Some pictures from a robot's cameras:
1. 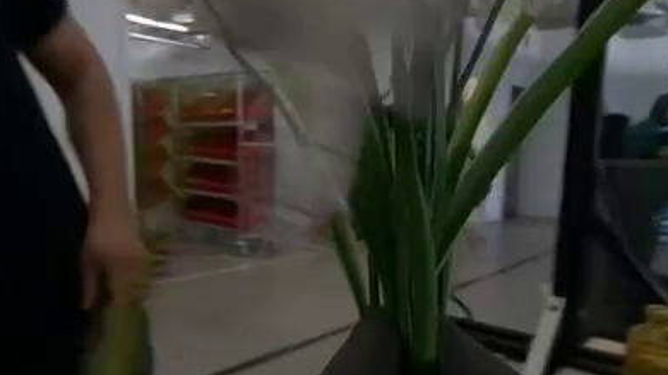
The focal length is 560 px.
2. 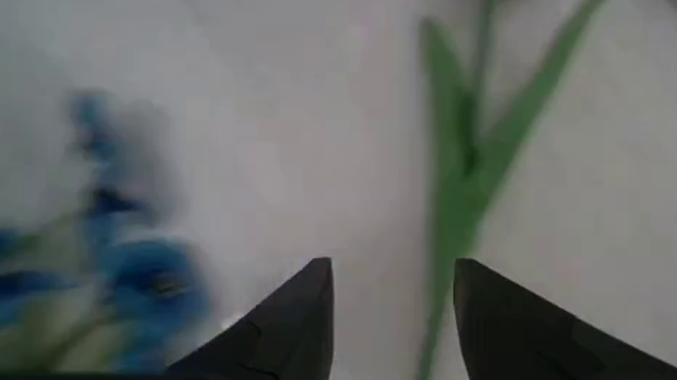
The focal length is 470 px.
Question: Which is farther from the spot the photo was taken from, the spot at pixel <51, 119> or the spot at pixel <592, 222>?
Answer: spot at pixel <51, 119>

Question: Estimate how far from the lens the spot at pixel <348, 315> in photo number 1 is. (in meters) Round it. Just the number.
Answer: 3.7

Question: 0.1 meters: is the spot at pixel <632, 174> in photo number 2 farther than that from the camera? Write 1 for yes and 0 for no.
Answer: 1

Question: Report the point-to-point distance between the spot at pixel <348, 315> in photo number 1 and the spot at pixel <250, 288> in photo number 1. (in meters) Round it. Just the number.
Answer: 0.9

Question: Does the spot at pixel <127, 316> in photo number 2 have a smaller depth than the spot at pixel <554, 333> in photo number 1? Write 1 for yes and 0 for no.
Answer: 1

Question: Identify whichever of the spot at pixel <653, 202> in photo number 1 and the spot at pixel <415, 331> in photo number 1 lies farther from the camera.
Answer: spot at pixel <653, 202> in photo number 1

